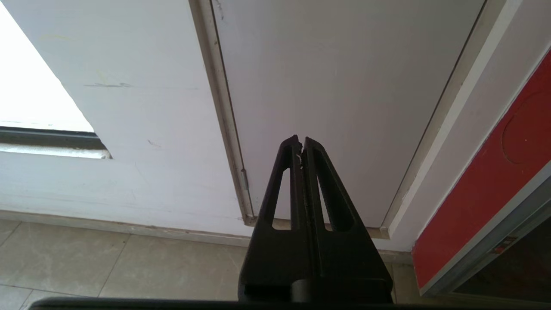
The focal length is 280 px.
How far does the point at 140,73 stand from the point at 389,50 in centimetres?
54.8

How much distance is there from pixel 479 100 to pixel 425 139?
0.159 m

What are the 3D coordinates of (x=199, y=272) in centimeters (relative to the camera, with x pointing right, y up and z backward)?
(-31.4, -47.2, -115.0)

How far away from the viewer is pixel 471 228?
67.5 centimetres

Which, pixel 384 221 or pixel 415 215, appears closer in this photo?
pixel 415 215

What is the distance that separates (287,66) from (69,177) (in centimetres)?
91.3

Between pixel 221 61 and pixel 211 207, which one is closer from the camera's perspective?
pixel 221 61

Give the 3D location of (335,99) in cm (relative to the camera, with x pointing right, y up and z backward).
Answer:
(14.3, 13.9, -66.7)

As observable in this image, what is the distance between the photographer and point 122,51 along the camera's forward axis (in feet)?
2.003

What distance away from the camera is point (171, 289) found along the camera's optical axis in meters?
1.111

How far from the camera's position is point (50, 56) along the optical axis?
64.0 cm

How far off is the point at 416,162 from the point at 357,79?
323 mm

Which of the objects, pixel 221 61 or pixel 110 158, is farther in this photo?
pixel 110 158

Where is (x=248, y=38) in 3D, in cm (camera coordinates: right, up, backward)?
(-5.7, 25.0, -58.5)

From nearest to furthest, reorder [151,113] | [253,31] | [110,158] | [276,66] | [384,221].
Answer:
[253,31], [276,66], [151,113], [110,158], [384,221]

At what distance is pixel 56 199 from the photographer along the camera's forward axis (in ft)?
3.796

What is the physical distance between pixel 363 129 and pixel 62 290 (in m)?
1.310

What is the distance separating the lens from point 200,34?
1.885 ft

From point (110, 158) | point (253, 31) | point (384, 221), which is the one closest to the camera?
point (253, 31)

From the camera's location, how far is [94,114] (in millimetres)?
758

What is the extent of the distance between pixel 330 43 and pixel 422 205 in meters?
0.584

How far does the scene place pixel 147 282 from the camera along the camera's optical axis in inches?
44.56

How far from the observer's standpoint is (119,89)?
0.687 meters
